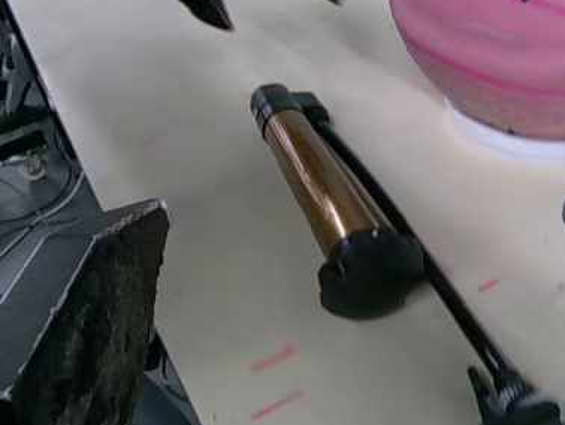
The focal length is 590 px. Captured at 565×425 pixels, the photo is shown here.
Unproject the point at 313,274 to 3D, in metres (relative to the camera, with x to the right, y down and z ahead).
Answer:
(0.014, 0.028, 0.265)

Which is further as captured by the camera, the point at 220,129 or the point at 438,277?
the point at 220,129

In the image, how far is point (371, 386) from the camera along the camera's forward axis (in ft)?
0.711

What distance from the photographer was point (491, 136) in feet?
1.042

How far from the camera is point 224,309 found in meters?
0.257

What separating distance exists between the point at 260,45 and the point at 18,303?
16.67 inches

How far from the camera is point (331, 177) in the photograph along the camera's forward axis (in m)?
0.272

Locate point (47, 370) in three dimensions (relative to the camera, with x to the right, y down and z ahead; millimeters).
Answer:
(-24, 16, 62)

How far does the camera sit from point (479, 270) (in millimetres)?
253

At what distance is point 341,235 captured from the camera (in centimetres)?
24.1

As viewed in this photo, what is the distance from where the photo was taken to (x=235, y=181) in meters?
0.328

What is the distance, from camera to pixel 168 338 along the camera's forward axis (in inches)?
9.85

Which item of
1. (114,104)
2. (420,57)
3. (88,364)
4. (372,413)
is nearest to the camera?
(88,364)

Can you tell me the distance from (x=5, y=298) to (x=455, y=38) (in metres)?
0.269

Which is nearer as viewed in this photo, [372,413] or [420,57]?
[372,413]

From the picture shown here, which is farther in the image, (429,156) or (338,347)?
(429,156)

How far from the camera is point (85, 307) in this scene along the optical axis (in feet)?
0.228

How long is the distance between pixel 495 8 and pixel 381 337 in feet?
0.600

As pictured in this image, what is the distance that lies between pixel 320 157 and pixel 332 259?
68 millimetres

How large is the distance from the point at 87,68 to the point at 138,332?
17.08 inches

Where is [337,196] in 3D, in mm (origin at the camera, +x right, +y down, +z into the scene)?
(25, -7, 259)

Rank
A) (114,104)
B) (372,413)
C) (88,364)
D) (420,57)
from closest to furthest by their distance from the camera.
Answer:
(88,364)
(372,413)
(420,57)
(114,104)

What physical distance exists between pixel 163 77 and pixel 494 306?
30.7cm
